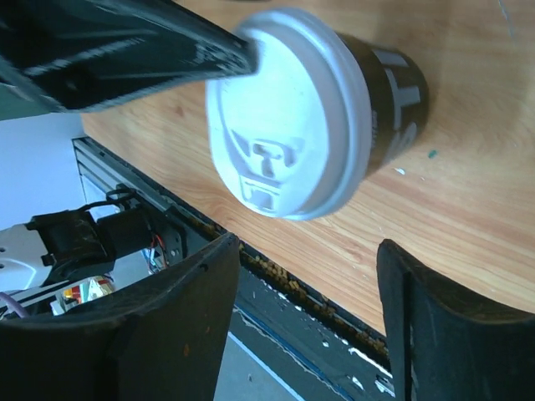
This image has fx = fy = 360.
Input: What lateral offset separates the white lid located at (289, 142) from the gripper's fingertips? Roughly is fine. Say it as you would aloud.
Output: left by seven millimetres
Input: i need the depth for the white lid located at (289, 142)
Roughly is fine. Say it as you would aloud.
Output: one hundred forty-two millimetres
